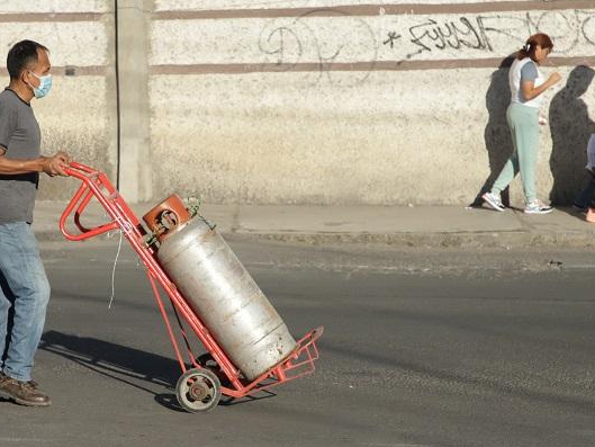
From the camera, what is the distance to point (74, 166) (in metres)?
6.75

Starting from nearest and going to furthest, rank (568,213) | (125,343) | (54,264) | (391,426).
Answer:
(391,426)
(125,343)
(54,264)
(568,213)

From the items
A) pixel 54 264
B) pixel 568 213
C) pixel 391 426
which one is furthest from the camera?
pixel 568 213

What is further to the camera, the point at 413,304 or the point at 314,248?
the point at 314,248

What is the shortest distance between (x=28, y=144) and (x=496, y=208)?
25.4ft

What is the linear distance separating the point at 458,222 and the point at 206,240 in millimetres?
6762

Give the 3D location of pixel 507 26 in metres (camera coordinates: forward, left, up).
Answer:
(14.10, -2.18, 2.04)

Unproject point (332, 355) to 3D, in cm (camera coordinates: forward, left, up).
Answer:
(811, -21, -78)

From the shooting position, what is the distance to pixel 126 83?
1452 centimetres

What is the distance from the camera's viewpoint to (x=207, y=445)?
6371 millimetres

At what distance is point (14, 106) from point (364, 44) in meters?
7.84

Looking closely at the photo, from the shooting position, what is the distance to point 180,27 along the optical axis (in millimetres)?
14519

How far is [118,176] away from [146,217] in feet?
26.3

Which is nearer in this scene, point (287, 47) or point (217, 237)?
point (217, 237)

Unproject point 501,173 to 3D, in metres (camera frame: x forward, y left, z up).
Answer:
(13.78, -2.06, 0.50)

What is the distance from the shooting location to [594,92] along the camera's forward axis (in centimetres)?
1405

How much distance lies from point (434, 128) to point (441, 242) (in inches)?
86.7

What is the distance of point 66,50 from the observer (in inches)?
577

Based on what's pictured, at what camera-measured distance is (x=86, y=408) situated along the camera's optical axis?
7.03 meters

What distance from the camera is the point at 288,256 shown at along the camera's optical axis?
11.8 m

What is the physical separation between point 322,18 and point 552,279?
16.1 ft

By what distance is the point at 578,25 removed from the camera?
14009 millimetres

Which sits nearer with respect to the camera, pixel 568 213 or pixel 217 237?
pixel 217 237
